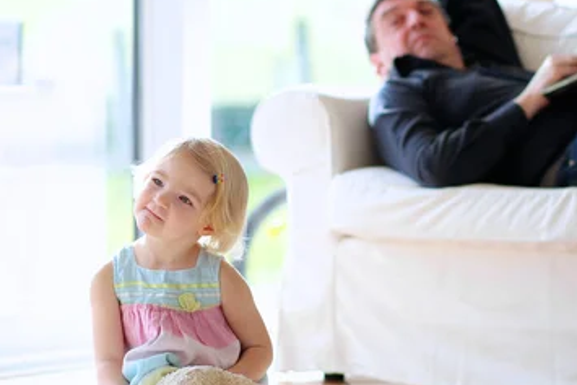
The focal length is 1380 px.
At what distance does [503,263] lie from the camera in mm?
2789

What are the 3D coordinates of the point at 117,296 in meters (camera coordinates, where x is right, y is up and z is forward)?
(-0.28, -0.17, 2.26)

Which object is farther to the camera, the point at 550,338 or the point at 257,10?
the point at 257,10

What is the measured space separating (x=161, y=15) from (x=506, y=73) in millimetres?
981

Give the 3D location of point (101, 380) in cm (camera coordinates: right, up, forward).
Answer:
(-30, -30, 219)

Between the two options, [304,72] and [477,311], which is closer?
[477,311]

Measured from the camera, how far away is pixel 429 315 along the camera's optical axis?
9.48 feet

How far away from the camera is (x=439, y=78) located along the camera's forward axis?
3214 mm

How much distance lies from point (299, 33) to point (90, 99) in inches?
44.3

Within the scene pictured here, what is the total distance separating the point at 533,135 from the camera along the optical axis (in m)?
2.98

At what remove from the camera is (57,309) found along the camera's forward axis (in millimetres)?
3515

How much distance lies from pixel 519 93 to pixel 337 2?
142cm

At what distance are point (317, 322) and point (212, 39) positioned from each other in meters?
1.21

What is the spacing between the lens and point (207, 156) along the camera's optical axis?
87.5 inches

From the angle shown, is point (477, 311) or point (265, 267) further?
point (265, 267)

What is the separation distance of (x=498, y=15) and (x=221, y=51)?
1.17 meters

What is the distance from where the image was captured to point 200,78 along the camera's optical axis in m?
3.75

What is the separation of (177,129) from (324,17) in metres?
0.98

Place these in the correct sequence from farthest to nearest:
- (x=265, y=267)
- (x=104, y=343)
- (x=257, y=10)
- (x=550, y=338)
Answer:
(x=265, y=267) → (x=257, y=10) → (x=550, y=338) → (x=104, y=343)

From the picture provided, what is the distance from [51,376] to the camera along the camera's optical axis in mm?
3185

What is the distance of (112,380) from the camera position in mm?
2170

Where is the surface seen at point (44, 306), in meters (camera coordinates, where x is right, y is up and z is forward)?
(-0.63, -0.29, 3.52)

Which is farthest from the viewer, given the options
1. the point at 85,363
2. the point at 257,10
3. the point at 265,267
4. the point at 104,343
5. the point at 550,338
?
the point at 265,267
